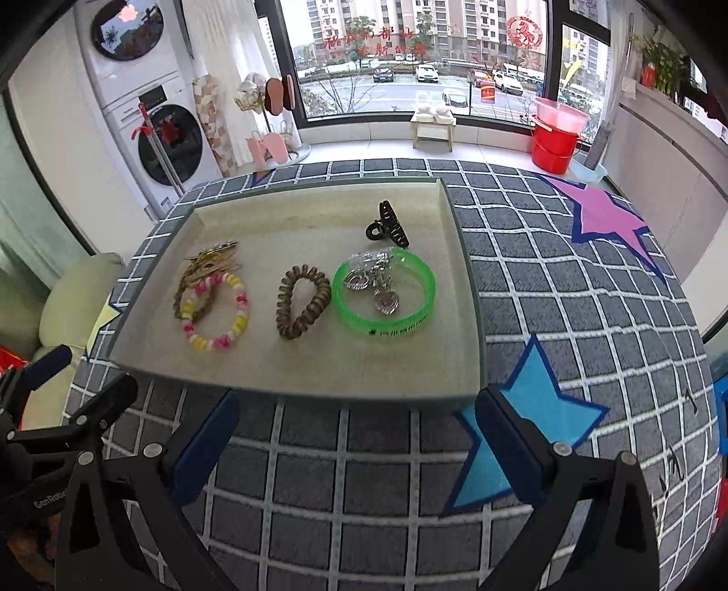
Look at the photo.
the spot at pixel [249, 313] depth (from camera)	21.3 centimetres
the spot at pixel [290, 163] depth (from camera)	155.3 centimetres
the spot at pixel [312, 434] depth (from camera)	15.8 centimetres
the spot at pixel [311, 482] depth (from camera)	14.1 centimetres
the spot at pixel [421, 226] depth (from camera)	25.0 centimetres
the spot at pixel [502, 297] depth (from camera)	19.8 centimetres
